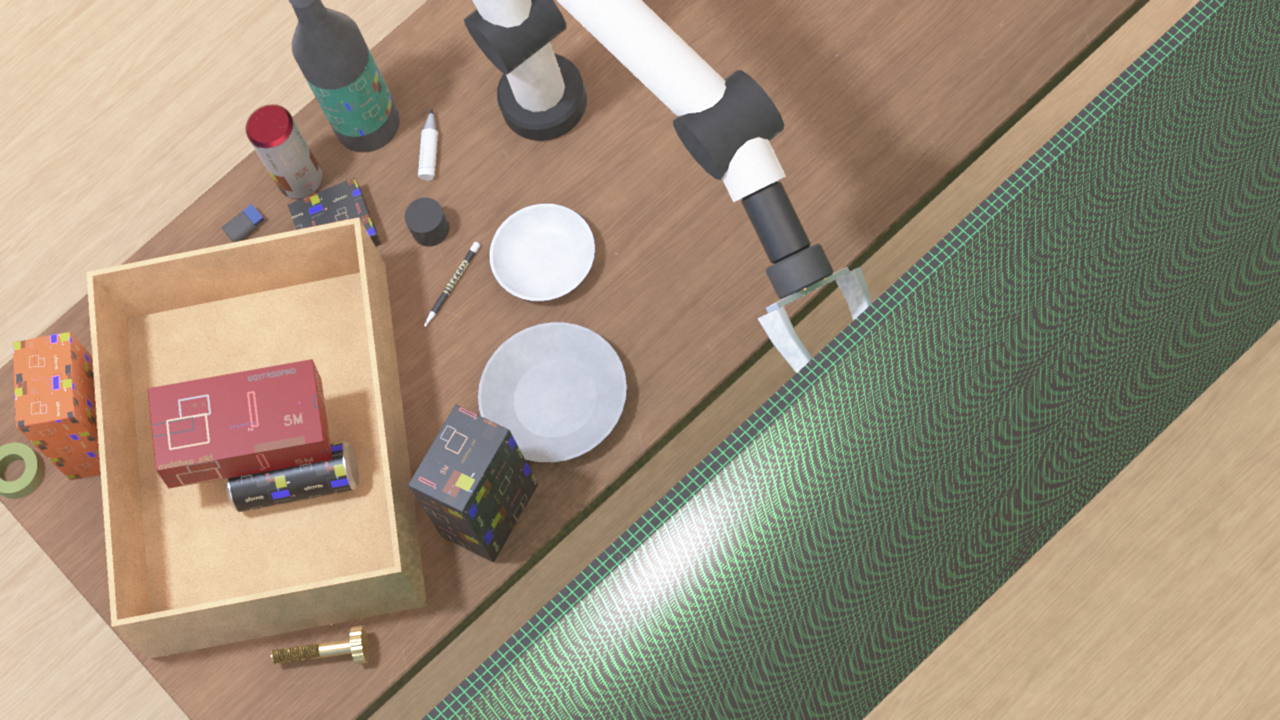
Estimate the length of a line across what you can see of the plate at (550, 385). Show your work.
Real size: about 15.5 cm
Edges: (505, 341), (604, 437)
Size in pixels = sqrt((604 - 505)^2 + (437 - 341)^2) = 138 px
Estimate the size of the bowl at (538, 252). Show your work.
Real size: about 11.3 cm
Edges: (490, 252), (593, 252)
Size in pixels = 593 - 490 = 103 px
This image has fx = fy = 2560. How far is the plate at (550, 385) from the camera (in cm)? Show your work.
Depth = focal length * real size / size in pixels = 2560 * 15.5 / 138 = 287.5 cm
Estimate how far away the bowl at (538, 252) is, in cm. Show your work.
Depth = focal length * real size / size in pixels = 2560 * 11.3 / 103 = 280.9 cm
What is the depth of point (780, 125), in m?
2.490
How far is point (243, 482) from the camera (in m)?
2.692
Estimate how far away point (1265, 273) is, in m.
3.246
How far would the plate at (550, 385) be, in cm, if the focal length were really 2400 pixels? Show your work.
Depth = focal length * real size / size in pixels = 2400 * 15.5 / 138 = 269.6 cm
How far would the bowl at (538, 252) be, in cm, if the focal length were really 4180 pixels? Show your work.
Depth = focal length * real size / size in pixels = 4180 * 11.3 / 103 = 458.6 cm
